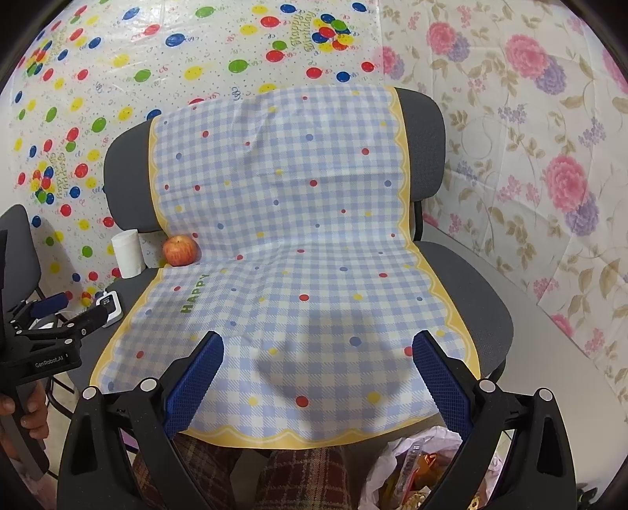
### Give me the range from the camera to the surface at (503, 399).
0.05 metres.

### Can you tell how far the surface at (153, 427) is from the camera?
Approximately 0.04 metres.

### How much further from the camera does the surface at (309, 210) appear to be than the surface at (209, 394)?
Approximately 0.27 metres.

### What's the distance to the surface at (297, 68) from the camera position?
That's 0.52 metres.

### Is the gap between the camera and the surface at (132, 276) smaller than 0.2 metres?
No

### How far is the surface at (370, 79) from where the picture was taken?
That's 0.60 metres.

### Estimate the real-world distance between the surface at (209, 394) and the surface at (503, 399).
0.30 metres

